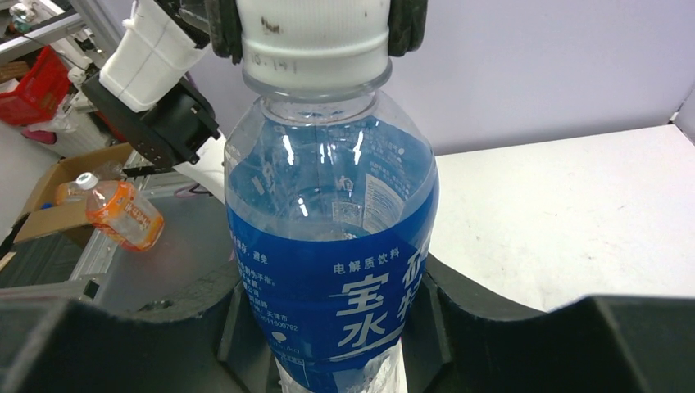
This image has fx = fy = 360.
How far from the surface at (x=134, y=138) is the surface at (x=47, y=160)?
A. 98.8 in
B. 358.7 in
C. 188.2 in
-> A
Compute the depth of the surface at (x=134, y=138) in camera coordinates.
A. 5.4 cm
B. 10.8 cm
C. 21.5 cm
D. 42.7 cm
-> D
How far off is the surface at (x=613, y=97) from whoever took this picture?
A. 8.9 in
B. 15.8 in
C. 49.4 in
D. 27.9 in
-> D
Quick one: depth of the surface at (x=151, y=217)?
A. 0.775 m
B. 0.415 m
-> A
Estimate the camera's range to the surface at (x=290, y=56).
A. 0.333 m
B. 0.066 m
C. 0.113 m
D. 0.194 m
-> B
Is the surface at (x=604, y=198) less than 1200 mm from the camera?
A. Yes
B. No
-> A
